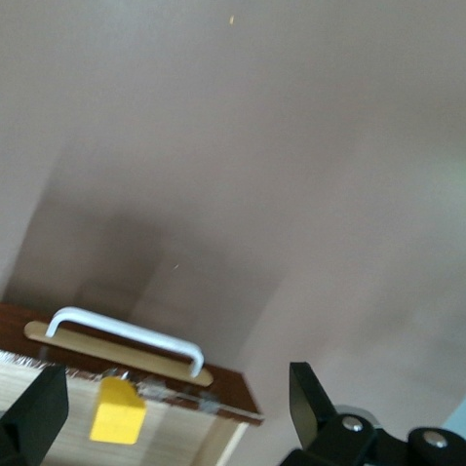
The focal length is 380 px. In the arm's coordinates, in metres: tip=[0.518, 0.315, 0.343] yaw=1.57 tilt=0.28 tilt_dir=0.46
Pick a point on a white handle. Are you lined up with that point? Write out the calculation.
White handle: pixel (68, 314)
Spot straight below the gripper: (158, 184)
Offset right in the picture ≈ -0.095 m
Offset up in the picture ≈ -0.087 m
Picture right, in the arm's axes = (cos(yaw), sin(yaw)) = (cos(1.57), sin(1.57)) = (0.001, 1.000)
Picture up, in the arm's axes = (-sin(yaw), cos(yaw)) = (-1.000, 0.001)
Move = offset right * picture right + offset up * picture up = -0.095 * (0.001, 1.000) + (-0.087) * (-1.000, 0.001) = (0.087, -0.095) m
New position = tip + move = (0.518, 0.315) + (0.087, -0.095) = (0.605, 0.220) m
Length of the move = sqrt(0.087^2 + (-0.095)^2) = 0.129 m
Lined up (within 0.02 m)? 0.129 >= 0.02, so no
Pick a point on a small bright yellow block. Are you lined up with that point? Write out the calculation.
Small bright yellow block: pixel (120, 411)
Spot straight below the gripper: (158, 184)
Offset right in the picture ≈ -0.054 m
Offset up in the picture ≈ -0.193 m
Picture right, in the arm's axes = (cos(yaw), sin(yaw)) = (cos(1.57), sin(1.57)) = (0.001, 1.000)
Picture up, in the arm's axes = (-sin(yaw), cos(yaw)) = (-1.000, 0.001)
Move = offset right * picture right + offset up * picture up = -0.054 * (0.001, 1.000) + (-0.193) * (-1.000, 0.001) = (0.193, -0.054) m
New position = tip + move = (0.518, 0.315) + (0.193, -0.054) = (0.711, 0.261) m
Length of the move = sqrt(0.193^2 + (-0.054)^2) = 0.200 m
Lined up (within 0.02 m)? 0.200 >= 0.02, so no
